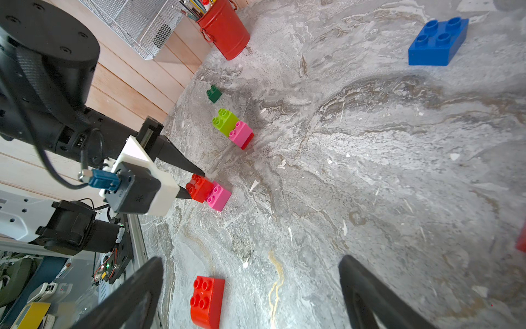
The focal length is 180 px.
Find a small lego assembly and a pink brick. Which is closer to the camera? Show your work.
Small lego assembly: at (209, 288), depth ~ 21.4 cm
Pink brick: at (220, 195), depth ~ 27.6 cm
Compare the depths: 21.4 < 27.6
Answer: small lego assembly
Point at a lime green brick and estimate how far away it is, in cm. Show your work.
Pixel: (225, 121)
Edges: (217, 115), (234, 128)
Apparent size = sqrt((234 - 217)**2 + (128 - 115)**2) = 21 px
Real size ~ 3.3 cm
Distance from the camera = focal length * real size / apparent size = 180 * 3.3 / 21 = 28.3 cm
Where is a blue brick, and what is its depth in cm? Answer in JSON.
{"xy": [439, 40], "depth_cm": 16.9}
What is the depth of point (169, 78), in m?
0.664
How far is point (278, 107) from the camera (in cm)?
31.1
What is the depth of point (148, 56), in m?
0.559
